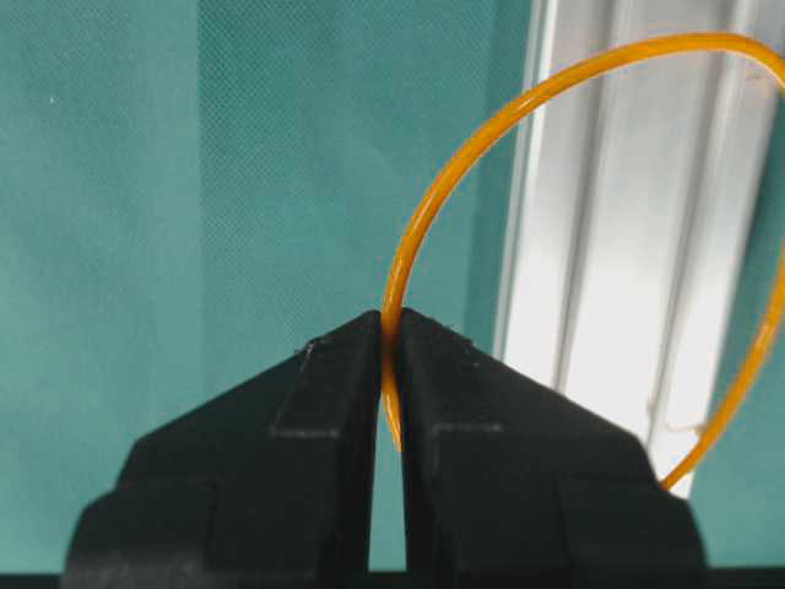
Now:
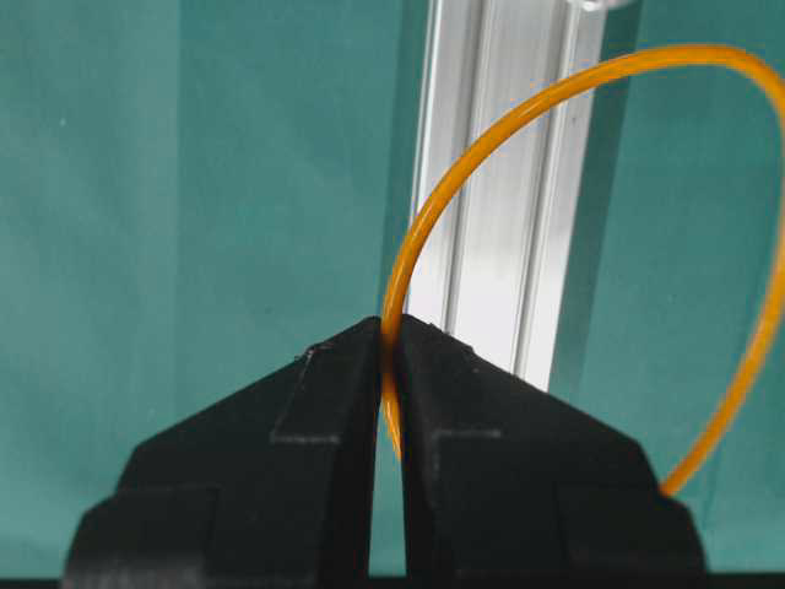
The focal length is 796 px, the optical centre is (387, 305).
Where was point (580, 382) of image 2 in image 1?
[735, 472]
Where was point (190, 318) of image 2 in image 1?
[231, 383]
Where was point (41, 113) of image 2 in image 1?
[45, 125]
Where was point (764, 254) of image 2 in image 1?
out of view
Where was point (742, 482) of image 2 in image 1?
out of view
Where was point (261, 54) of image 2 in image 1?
[323, 45]
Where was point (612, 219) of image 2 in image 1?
out of view
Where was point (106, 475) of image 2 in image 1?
hidden
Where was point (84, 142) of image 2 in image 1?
[98, 162]
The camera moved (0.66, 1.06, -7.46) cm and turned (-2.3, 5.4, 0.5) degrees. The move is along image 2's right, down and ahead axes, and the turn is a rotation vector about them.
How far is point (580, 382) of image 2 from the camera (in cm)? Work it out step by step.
In image 1: (735, 472)
Lens distortion: small
Corrected for the turn = (735, 472) rotated by (2.3, -5.4, -0.5) degrees = (648, 431)
Parallax in x = 648 - 580 = 68 px
Pixels from centre = 648 - 387 = 261 px
Depth = (focal length · move right - pixels from centre · move ahead) / parallax = (796 · 0.66 - 261 · (-7.46)) / 68 = (525.36 - (-1947.06)) / 68 = 2472.42 / 68 = 36.4 cm
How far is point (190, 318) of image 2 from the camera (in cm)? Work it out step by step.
In image 1: (231, 383)
Lens distortion: small
Corrected for the turn = (231, 383) rotated by (2.3, -5.4, -0.5) degrees = (153, 354)
Parallax in x = 153 - 190 = -37 px
Pixels from centre = 153 - 387 = -234 px
Depth = (focal length · move right - pixels from centre · move ahead) / parallax = (796 · 0.66 - (-234) · (-7.46)) / (-37) = (525.36 - 1745.64) / (-37) = -1220.28 / (-37) = 33.0 cm
